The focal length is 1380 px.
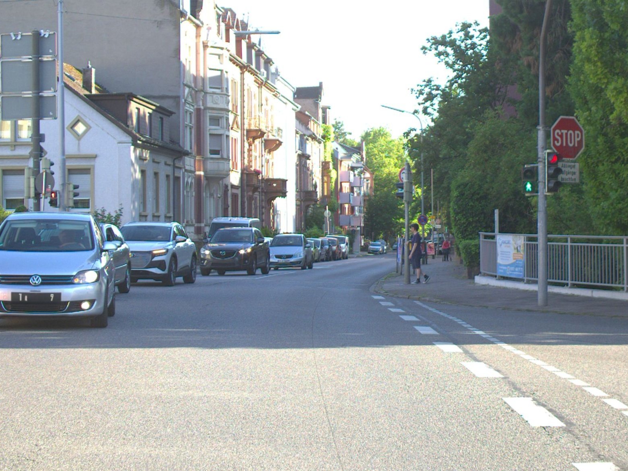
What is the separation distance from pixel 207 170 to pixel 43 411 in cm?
6761

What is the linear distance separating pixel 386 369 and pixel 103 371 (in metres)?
2.72

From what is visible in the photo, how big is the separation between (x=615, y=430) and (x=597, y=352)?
6.42 metres

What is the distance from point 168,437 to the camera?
9.31m

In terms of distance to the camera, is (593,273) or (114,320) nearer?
(114,320)

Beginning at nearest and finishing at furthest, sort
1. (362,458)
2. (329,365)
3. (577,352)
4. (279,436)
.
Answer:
(362,458), (279,436), (329,365), (577,352)

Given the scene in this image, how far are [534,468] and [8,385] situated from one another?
542 cm

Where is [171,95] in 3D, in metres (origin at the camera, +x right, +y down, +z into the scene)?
(-7.65, -7.48, 74.48)

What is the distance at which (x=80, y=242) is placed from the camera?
1991cm

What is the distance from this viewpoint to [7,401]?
11.1m

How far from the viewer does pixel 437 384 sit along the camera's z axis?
1222cm

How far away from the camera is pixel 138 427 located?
9722 mm

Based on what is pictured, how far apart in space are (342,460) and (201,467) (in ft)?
2.87

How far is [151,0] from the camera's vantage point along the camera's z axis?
245 ft

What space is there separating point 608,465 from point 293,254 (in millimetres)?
50968

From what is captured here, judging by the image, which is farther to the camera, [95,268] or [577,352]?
[95,268]

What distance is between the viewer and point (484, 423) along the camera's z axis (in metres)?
9.98

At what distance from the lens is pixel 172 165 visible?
6878cm

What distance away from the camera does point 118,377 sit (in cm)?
1266

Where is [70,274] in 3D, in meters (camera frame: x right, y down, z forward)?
(-3.14, 0.50, 17.90)

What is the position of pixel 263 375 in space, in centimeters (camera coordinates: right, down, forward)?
(-47, 129, 1288)

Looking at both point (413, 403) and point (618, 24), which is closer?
point (413, 403)

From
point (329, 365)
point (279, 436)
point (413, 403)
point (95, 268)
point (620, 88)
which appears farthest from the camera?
point (620, 88)
